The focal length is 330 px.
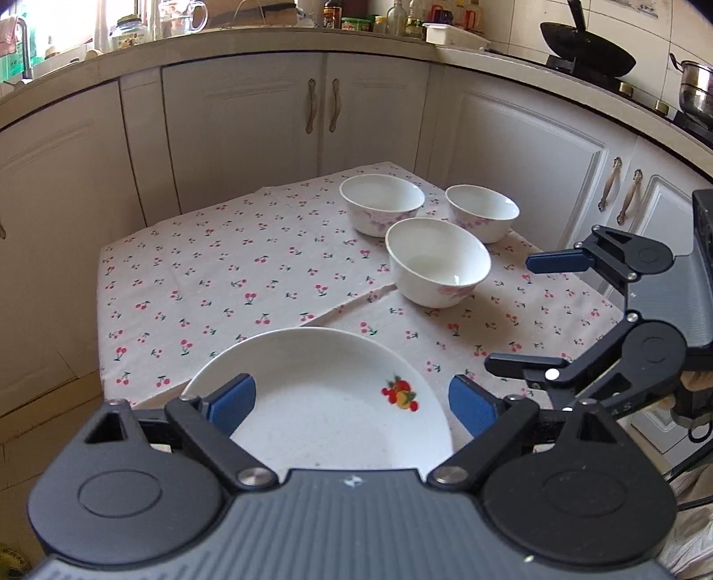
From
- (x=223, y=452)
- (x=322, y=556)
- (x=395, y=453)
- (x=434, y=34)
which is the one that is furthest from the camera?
(x=434, y=34)

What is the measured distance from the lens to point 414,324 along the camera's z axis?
0.316 metres

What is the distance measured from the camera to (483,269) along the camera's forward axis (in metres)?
0.314

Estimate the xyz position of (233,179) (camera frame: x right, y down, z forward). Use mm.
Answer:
(-277, -279, 699)

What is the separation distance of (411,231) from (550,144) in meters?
0.595

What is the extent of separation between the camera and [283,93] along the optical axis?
634 millimetres

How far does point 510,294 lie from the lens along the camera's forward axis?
1.182 ft

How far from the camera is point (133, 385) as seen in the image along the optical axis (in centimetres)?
24.2

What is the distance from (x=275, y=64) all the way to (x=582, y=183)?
29.68 inches

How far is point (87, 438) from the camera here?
2.47 inches

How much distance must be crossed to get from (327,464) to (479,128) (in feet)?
2.960

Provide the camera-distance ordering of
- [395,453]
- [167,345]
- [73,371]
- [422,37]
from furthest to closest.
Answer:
[422,37] > [73,371] > [167,345] > [395,453]

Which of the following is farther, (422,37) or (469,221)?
(422,37)

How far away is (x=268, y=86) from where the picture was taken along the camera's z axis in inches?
23.80

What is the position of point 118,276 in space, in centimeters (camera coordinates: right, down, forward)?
(-29.4, -2.9, 34.1)

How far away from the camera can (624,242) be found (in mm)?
184

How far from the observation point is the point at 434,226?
35.8 cm

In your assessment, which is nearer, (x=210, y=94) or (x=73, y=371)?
(x=210, y=94)

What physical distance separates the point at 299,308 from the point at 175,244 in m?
0.210

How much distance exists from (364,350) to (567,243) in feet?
2.422

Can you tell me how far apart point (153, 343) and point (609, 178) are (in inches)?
34.25

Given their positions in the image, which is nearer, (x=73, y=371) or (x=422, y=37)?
(x=73, y=371)

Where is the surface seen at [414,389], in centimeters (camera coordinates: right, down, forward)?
(4.3, 6.4, 22.6)
